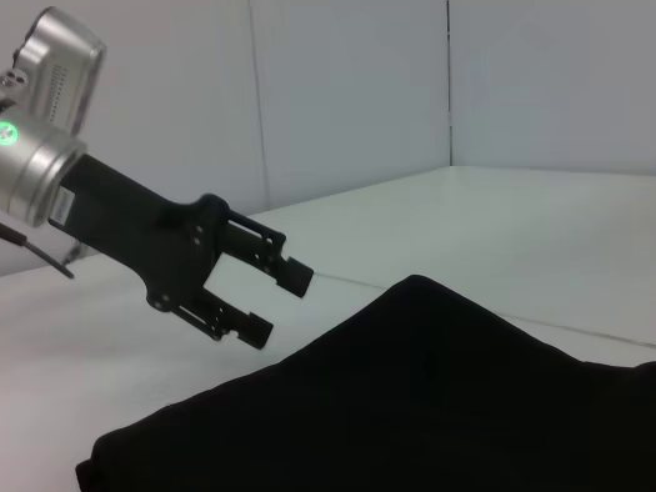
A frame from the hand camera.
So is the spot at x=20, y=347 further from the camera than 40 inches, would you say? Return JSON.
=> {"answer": false}
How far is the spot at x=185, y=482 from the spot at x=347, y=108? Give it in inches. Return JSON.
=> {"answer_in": 32}
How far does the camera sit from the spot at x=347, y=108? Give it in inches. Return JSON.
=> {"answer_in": 44}
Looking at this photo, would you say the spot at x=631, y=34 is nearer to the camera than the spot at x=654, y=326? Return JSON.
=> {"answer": false}
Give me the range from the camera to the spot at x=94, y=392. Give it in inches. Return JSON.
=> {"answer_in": 19}
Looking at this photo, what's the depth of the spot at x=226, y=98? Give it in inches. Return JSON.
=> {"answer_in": 38}
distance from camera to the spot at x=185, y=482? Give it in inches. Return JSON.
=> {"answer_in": 14}
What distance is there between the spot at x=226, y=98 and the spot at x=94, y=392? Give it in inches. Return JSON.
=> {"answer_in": 22}
